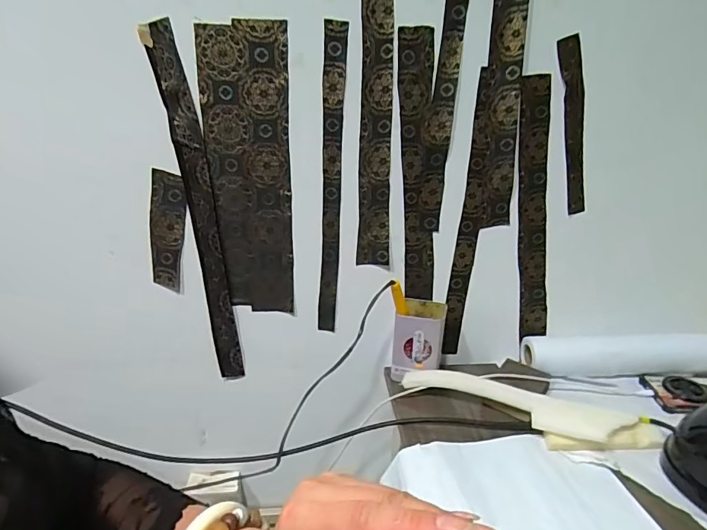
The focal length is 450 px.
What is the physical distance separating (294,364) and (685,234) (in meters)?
0.660

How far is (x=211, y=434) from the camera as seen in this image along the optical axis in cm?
78.2

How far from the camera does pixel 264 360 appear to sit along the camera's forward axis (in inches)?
29.59

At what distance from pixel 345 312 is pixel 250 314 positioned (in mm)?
148

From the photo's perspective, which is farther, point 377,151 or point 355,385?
point 355,385

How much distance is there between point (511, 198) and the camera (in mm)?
663

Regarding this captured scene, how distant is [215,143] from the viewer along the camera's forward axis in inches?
24.23

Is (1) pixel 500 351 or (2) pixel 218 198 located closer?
(2) pixel 218 198

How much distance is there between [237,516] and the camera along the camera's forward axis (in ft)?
1.028

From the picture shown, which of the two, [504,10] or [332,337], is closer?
[504,10]

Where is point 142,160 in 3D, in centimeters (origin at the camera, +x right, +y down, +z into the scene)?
(-29.6, -14.7, 64.1)

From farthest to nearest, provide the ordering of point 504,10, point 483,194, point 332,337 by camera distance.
point 332,337
point 483,194
point 504,10

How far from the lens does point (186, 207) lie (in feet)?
2.107

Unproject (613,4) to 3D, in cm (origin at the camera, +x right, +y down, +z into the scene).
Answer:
(33.9, -34.0, 57.4)

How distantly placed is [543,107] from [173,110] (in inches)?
19.71

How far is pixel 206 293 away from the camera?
687 mm

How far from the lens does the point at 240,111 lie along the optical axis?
0.601 metres

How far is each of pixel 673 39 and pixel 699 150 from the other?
6.76 inches

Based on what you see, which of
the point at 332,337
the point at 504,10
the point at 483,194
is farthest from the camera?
the point at 332,337

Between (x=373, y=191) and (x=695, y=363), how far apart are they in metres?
0.562

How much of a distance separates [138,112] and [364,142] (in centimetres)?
30.9

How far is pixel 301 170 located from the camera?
734mm

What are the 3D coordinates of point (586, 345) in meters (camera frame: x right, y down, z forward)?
(0.366, 0.126, 0.713)
